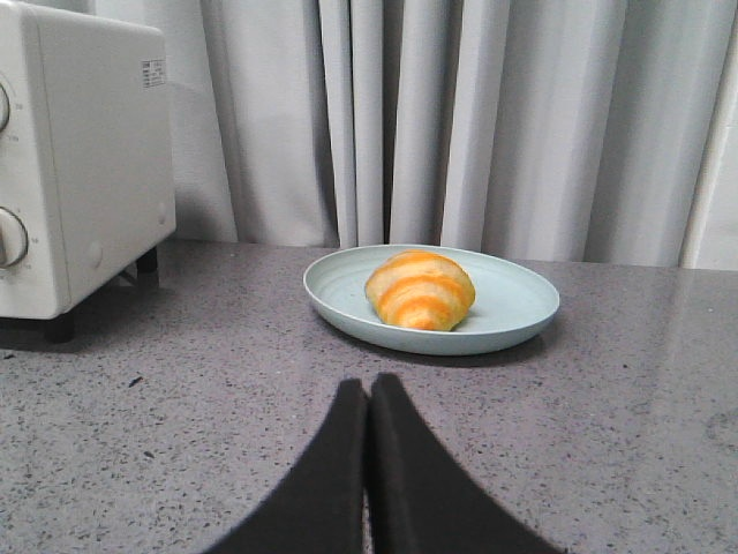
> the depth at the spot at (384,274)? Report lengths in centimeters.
43.1 centimeters from the camera.
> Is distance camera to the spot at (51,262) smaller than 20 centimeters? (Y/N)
N
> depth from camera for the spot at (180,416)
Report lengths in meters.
Roughly 0.309 meters.
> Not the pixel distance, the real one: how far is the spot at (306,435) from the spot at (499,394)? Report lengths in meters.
Just about 0.124 meters.
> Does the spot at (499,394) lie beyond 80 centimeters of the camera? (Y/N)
N
